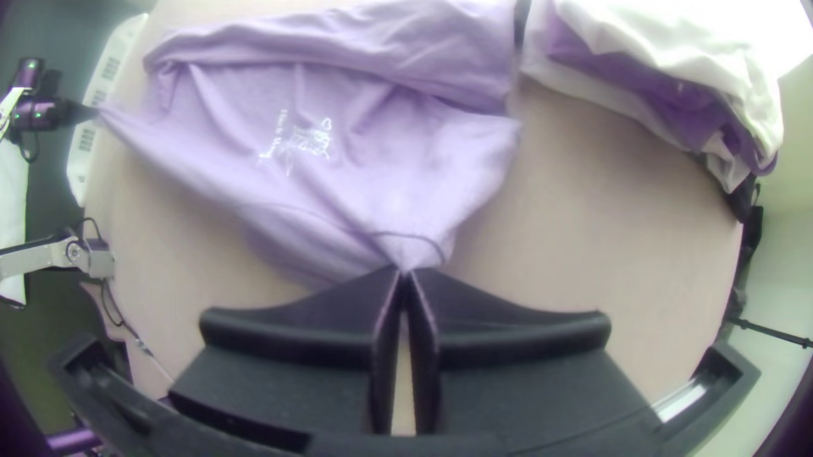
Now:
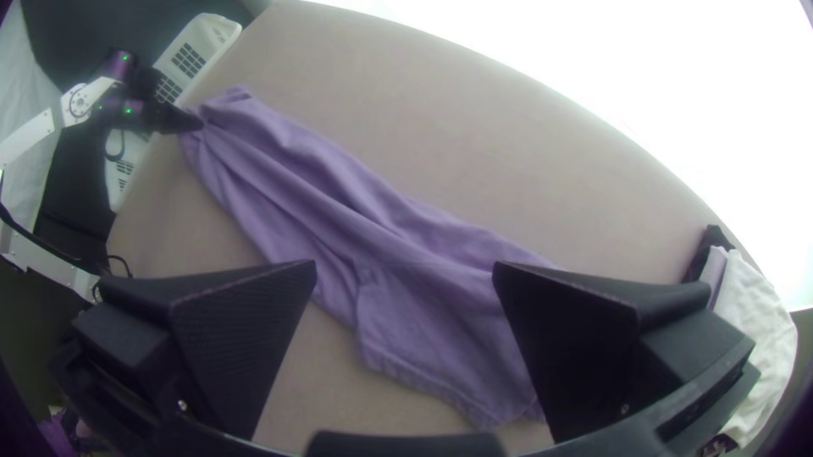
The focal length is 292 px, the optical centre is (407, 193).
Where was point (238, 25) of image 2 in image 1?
[144, 14]
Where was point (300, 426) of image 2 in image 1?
[211, 257]
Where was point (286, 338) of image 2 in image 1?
on the gripper
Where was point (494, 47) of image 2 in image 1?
out of view
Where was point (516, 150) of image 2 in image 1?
out of view
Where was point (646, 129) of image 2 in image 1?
out of view
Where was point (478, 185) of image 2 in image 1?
out of view
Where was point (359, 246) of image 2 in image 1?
[228, 67]
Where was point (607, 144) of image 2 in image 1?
out of view
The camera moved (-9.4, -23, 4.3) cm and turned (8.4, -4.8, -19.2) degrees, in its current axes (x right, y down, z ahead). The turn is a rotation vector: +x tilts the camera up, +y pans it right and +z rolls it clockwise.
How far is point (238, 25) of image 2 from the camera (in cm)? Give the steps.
In image 1: (144, 14)
Lens distortion: too large to triangulate
Depth ~ 50.3 cm
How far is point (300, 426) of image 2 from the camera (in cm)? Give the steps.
In image 1: (211, 257)
Lens distortion: too large to triangulate
Depth ~ 23.7 cm
